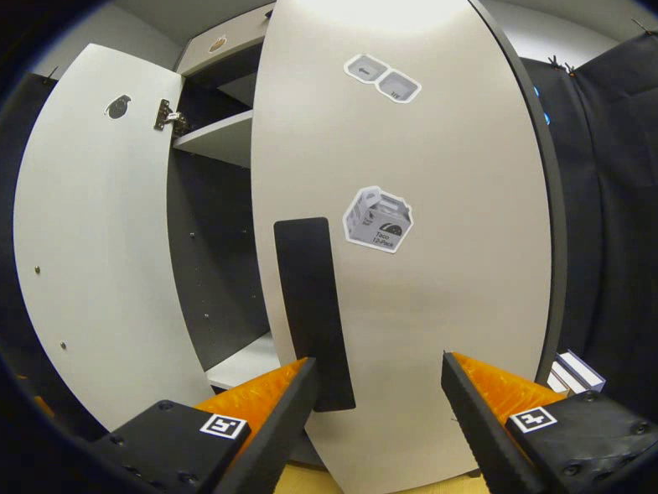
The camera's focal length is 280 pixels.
From the camera's viewpoint, the closer of the box-shaped sticker located at (379, 220) and pixel (515, 415) is pixel (515, 415).
A string stretched from pixel (359, 163) to the box-shaped sticker located at (379, 220) would measure 54 mm.
Of pixel (463, 205) and pixel (203, 234), the one farther from the camera is pixel (203, 234).
